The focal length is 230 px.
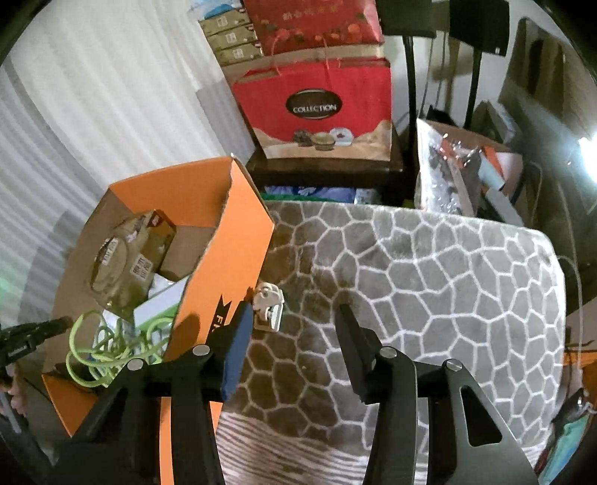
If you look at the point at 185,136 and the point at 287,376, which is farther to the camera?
the point at 185,136

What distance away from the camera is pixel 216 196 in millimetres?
204

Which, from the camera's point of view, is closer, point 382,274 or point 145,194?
point 382,274

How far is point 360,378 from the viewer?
0.226 feet

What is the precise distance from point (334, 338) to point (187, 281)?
120 millimetres

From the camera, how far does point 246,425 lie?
150 millimetres

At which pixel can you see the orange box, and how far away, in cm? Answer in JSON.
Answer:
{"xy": [224, 257], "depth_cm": 15.3}

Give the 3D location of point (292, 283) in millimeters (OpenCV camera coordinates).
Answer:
(-1, 33, 206)

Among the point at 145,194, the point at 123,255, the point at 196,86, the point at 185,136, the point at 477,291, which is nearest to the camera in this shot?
the point at 477,291

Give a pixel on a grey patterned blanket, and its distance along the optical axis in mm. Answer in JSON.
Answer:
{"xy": [429, 269], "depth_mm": 179}

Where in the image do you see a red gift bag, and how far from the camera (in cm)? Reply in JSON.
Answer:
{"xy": [317, 112], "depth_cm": 42.4}

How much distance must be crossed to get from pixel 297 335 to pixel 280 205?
141 mm

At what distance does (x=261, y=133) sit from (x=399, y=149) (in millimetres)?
347

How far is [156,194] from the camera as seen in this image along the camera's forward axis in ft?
0.744

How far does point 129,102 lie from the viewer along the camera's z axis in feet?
0.834

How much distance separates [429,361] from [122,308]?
30.2cm

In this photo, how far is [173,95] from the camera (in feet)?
1.033

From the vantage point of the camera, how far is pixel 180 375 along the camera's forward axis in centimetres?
6.1

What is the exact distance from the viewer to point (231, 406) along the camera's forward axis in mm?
161

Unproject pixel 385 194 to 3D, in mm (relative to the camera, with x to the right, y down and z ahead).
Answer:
(248, -143, 572)
